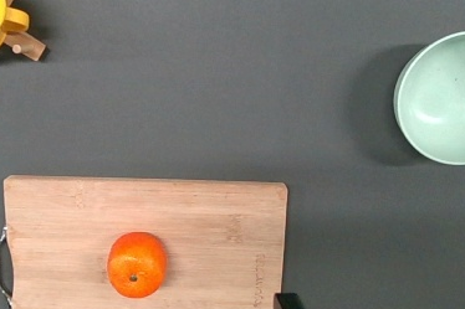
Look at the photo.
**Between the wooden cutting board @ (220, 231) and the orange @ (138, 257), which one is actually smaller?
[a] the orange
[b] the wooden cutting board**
[a]

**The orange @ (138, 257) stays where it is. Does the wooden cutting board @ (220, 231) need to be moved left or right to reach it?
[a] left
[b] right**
[a]

